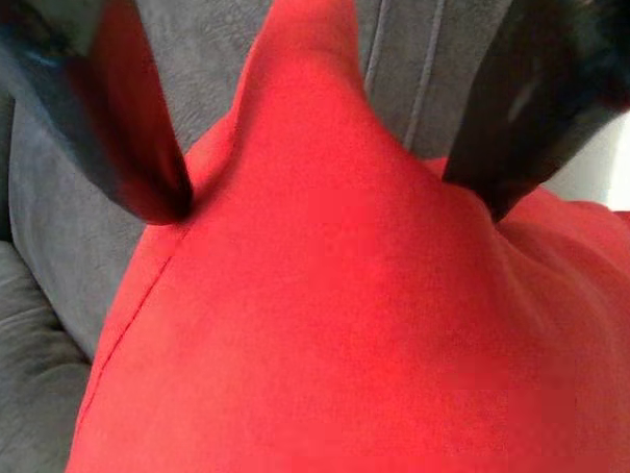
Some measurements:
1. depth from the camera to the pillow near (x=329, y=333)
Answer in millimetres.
I'd estimate 60 mm.
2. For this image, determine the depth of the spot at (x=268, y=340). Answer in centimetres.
Depth: 6 cm.
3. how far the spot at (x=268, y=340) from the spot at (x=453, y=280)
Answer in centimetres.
I get 3 cm.
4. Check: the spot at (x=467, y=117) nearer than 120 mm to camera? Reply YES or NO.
YES
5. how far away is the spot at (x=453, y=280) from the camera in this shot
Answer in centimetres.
6 cm or so.
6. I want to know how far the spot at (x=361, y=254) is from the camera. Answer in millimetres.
Around 63 mm.
